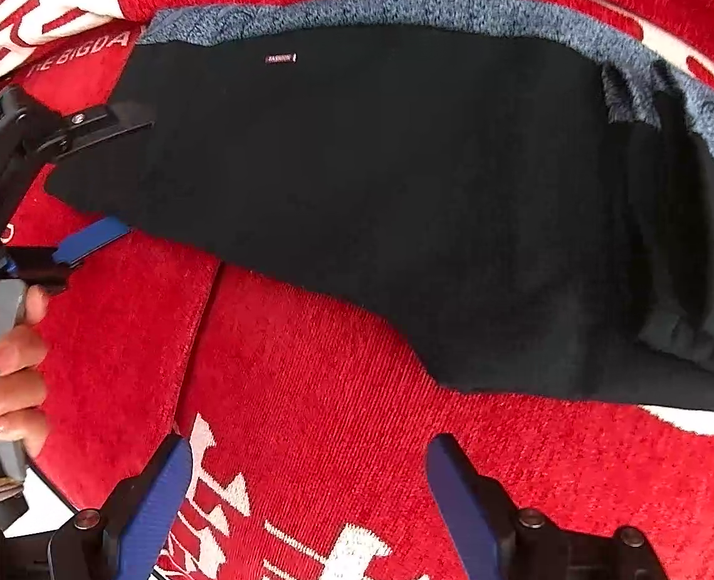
Q1. how far away is the point at (515, 357) from the camera in this shot
Answer in cm. No need to be exact. Tell me briefly.
A1. 15 centimeters or so.

Q2. Which is at a greater distance from the camera, the point at (173, 43) or the point at (585, 410)? Answer in a sentence.
A2. The point at (173, 43) is more distant.

Q3. At what distance from the camera does the point at (123, 111) appear, in cm? No need to be exact. Tell me briefly.
A3. 13 centimeters or so.

Q4. Who is nearer to the camera, the point at (49, 158) or the point at (83, 278)? Answer in a sentence.
A4. The nearer one is the point at (49, 158).

Q5. How far are the point at (83, 278) and the point at (123, 111) from each other, in cm? No need to be exact. Answer in a sentence.
A5. I'd say 15 centimeters.

Q6. From this vantage point, how far off is the point at (113, 218), in cm? No need to be exact. Tell me briefly.
A6. Roughly 22 centimeters from the viewpoint.

